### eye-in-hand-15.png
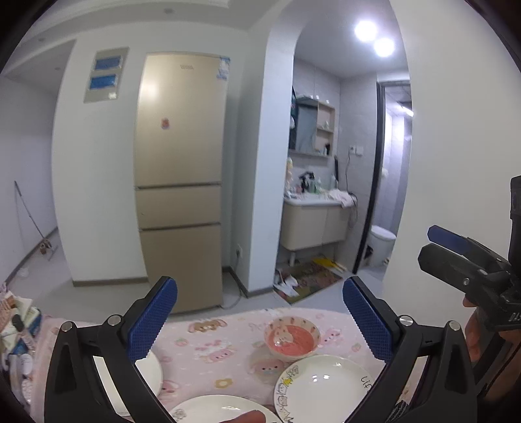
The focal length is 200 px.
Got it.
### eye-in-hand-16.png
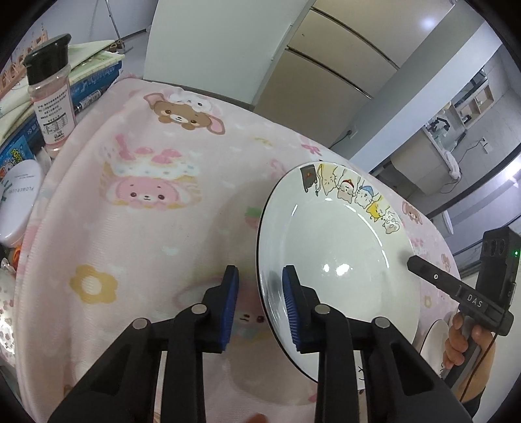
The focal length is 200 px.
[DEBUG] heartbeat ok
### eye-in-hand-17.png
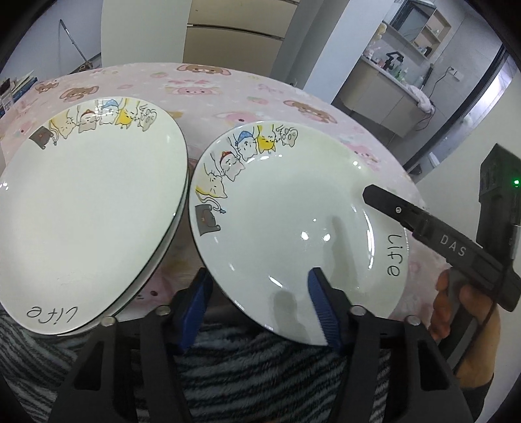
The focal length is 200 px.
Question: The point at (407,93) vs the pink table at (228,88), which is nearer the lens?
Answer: pink table at (228,88)

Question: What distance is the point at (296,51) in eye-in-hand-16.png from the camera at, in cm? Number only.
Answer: 65

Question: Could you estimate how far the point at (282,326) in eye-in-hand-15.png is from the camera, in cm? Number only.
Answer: 43

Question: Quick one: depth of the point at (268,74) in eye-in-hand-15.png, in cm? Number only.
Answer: 112

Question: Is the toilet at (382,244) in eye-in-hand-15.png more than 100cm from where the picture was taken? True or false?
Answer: true

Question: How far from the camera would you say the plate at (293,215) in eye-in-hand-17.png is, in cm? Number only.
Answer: 17

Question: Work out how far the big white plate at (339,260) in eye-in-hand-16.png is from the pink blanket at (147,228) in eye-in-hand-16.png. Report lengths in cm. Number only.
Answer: 16

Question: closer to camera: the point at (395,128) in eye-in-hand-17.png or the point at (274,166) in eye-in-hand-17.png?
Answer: point at (274,166) in eye-in-hand-17.png

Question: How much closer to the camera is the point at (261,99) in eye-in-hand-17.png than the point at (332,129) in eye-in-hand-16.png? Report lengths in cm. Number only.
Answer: 76

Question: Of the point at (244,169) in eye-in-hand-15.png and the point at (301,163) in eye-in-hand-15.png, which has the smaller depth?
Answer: point at (244,169) in eye-in-hand-15.png

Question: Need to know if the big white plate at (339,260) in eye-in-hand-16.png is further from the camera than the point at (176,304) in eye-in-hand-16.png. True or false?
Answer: true

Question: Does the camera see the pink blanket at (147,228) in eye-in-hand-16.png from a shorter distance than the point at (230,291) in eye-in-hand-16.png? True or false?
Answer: false

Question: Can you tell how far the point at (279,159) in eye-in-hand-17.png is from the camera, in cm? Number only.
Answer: 19

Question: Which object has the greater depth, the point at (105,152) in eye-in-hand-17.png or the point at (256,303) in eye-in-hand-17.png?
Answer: point at (105,152) in eye-in-hand-17.png

